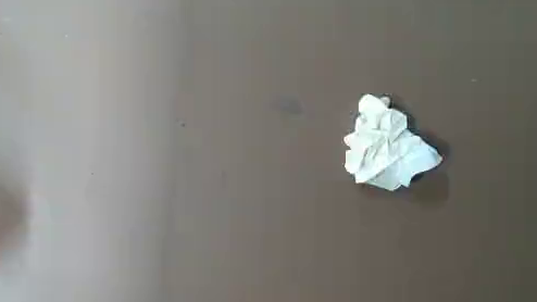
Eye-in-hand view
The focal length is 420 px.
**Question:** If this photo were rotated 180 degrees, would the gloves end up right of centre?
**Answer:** No.

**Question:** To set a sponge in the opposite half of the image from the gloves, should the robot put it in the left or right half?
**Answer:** Left.

